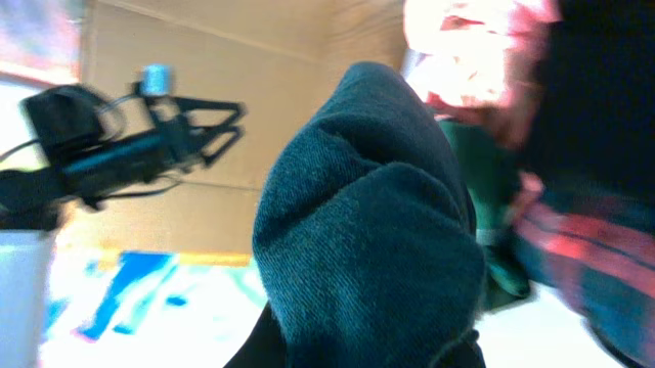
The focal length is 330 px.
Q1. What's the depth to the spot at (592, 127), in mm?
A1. 181 mm

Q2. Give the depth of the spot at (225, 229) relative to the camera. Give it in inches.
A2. 37.7 in

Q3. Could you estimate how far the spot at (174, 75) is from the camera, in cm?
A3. 82.1 cm

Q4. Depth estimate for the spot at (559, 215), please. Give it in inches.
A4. 7.9 in

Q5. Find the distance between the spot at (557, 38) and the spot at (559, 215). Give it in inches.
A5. 4.2 in

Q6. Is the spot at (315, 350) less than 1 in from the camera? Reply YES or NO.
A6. NO

